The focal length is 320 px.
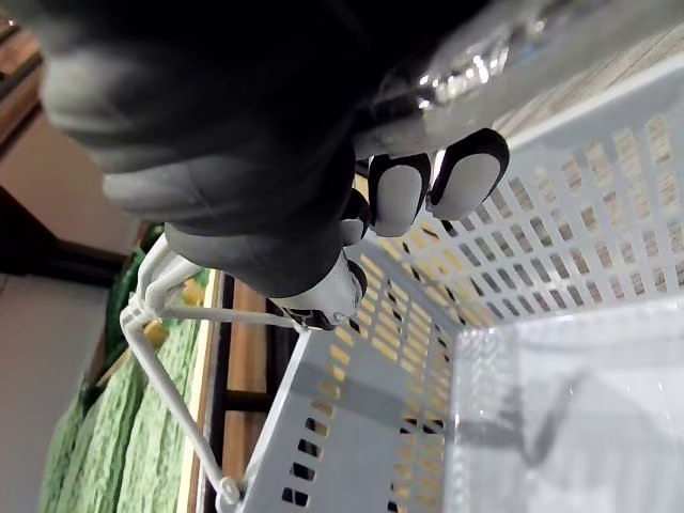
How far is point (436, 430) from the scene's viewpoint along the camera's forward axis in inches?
11.65

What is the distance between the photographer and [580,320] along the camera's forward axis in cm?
27.6

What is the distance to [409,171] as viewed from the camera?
95mm

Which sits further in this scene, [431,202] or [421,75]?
[431,202]

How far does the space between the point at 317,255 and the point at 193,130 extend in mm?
40

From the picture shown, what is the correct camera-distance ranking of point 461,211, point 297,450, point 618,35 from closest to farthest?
point 618,35 < point 461,211 < point 297,450

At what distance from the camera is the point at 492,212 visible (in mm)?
239

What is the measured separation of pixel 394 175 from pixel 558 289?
249 mm

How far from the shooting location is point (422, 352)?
1.020ft

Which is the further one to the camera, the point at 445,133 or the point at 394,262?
the point at 394,262

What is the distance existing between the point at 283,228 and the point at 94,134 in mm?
33

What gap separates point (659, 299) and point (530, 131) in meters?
0.173

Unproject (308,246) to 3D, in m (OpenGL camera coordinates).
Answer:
(-0.006, 0.005, -0.073)

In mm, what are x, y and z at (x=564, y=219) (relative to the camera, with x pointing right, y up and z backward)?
(160, 34, -222)

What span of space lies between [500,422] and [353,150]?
299 millimetres

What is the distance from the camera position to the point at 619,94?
0.156 metres

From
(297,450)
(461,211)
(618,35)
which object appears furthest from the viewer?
(297,450)

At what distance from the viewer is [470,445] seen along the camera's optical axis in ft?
0.935

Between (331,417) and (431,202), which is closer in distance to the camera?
(431,202)

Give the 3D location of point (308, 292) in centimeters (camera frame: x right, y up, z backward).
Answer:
(-0.7, -0.7, -9.6)

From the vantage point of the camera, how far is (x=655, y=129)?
0.153m

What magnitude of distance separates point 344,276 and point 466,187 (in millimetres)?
49

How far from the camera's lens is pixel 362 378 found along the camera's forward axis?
10.35 inches
